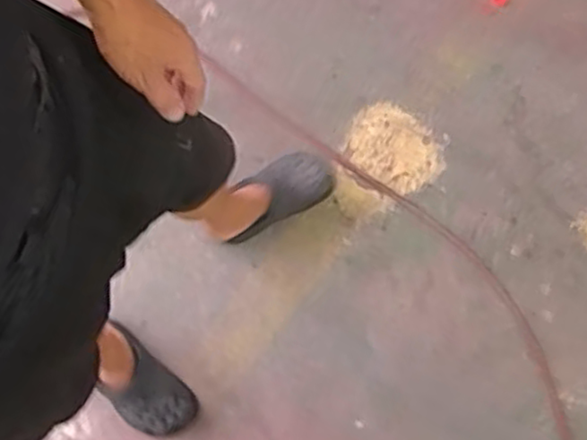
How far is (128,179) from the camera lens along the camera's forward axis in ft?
2.10

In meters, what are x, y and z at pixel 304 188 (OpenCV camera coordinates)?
(0.021, -0.060, 1.305)

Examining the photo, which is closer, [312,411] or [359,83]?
[312,411]

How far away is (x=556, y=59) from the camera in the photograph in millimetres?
1470

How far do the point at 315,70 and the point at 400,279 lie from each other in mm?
496

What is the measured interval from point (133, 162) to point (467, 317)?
898mm

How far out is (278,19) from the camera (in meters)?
1.53

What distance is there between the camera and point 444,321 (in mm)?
1356

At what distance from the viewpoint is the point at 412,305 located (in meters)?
1.36

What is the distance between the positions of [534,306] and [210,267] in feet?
2.13

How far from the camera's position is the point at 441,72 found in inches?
58.21

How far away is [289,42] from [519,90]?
520 mm

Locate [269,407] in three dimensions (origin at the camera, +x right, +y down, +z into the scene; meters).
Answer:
(-0.044, 0.350, 1.314)

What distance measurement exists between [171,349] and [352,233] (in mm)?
416

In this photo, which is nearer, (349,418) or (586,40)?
(349,418)

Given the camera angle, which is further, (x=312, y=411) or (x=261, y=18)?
(x=261, y=18)

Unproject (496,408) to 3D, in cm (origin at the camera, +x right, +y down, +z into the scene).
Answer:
(38.4, 35.5, 130.5)

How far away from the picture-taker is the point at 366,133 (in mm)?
1444

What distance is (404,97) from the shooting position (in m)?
1.48

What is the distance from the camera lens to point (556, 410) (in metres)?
1.31

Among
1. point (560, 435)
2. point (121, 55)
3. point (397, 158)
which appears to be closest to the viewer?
point (121, 55)

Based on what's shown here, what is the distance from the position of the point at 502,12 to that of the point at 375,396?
2.901 ft

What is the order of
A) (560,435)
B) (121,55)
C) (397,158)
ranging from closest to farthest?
(121,55)
(560,435)
(397,158)
